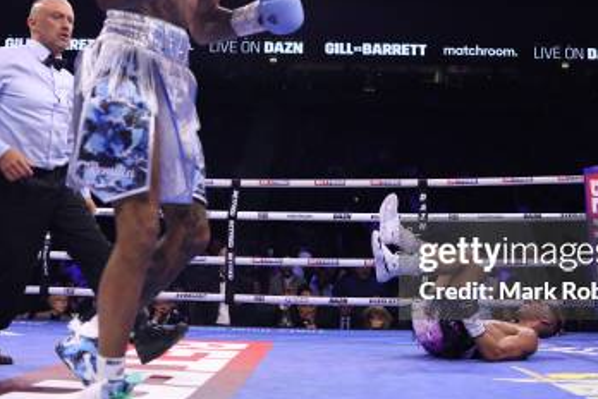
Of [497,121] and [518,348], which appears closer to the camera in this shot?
[518,348]

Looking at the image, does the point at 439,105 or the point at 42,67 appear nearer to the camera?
the point at 42,67

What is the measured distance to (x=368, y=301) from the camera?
196 inches

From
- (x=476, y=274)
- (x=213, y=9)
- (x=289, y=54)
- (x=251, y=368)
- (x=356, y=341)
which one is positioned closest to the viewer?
(x=213, y=9)

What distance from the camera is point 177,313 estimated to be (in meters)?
6.27

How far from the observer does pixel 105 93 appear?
1606 mm

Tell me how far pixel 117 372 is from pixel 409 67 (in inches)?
411

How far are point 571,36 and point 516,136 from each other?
1.89 meters

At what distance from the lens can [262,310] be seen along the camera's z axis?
273 inches

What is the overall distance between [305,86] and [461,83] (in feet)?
8.73

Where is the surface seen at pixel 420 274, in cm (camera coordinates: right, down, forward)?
(70, 43, 401)

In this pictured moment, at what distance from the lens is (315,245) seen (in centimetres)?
991

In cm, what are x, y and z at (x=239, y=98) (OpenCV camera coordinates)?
(-102, -173, 1174)

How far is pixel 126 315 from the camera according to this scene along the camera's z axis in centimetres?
157

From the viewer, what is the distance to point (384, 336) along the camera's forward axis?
4733 millimetres

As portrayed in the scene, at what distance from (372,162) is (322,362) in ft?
29.4

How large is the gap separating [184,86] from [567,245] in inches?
247

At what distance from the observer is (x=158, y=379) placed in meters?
2.33

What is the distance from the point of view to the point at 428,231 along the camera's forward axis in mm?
5920

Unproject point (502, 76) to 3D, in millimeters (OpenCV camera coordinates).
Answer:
(3439, -2076, 11466)

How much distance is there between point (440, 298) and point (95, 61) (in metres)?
2.02

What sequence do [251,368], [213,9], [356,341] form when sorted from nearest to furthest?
[213,9], [251,368], [356,341]

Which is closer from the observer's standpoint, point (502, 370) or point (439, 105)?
point (502, 370)
